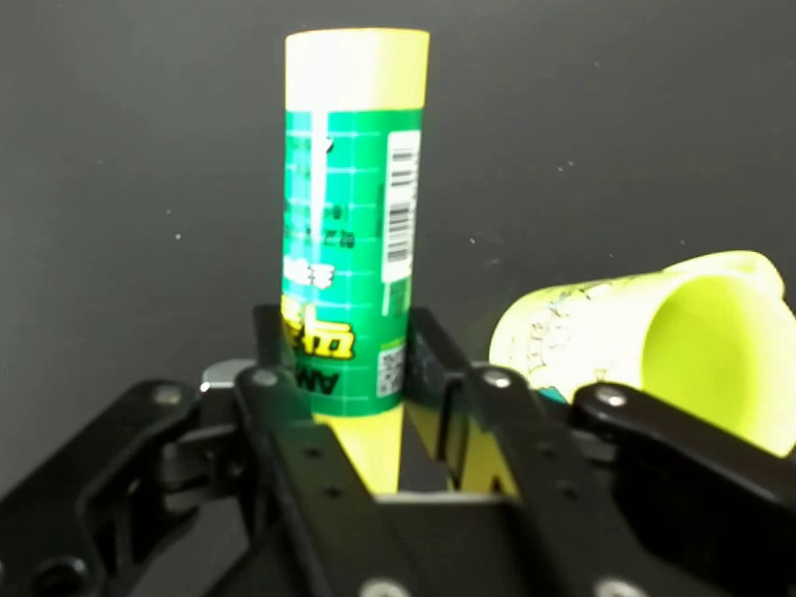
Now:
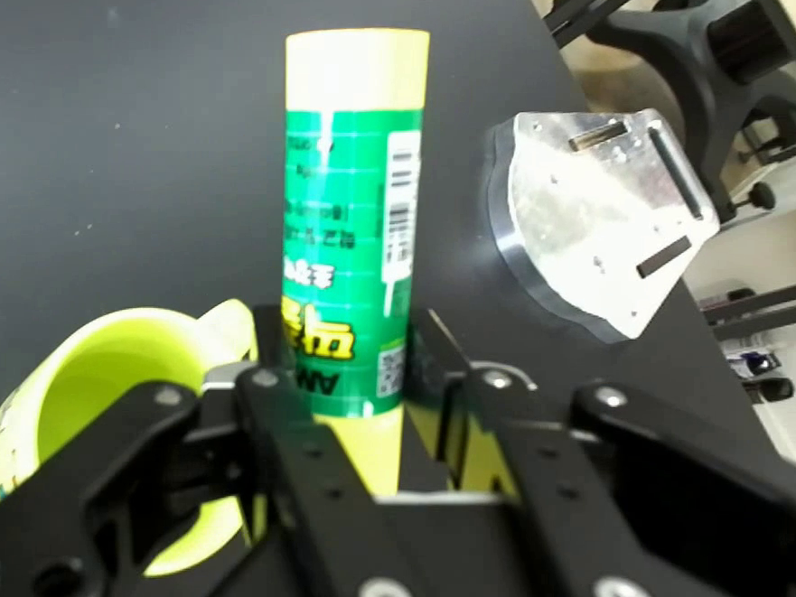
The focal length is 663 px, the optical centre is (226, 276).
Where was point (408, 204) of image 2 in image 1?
moved
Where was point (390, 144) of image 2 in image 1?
moved
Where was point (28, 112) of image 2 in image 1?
[528, 43]
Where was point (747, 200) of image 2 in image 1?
out of view
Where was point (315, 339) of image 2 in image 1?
moved
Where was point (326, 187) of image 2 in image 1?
moved
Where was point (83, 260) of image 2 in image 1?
[569, 187]
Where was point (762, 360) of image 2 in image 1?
out of view
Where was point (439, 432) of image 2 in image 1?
on the gripper
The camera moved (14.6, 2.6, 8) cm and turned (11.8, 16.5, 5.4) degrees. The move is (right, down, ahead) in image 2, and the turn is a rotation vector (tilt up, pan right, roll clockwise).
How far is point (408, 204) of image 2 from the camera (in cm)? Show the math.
In image 1: it moved, so can't triangulate
Depth ≈ 15.3 cm
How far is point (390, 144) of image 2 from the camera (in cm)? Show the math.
In image 1: it moved, so can't triangulate
Depth ≈ 14.5 cm
